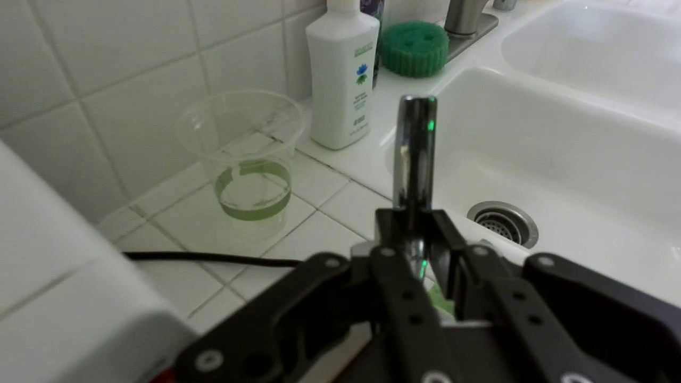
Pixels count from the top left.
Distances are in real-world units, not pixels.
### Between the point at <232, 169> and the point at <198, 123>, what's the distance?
around 5.2 cm

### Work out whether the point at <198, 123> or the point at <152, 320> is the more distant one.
the point at <198, 123>

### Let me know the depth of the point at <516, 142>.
around 69.2 cm

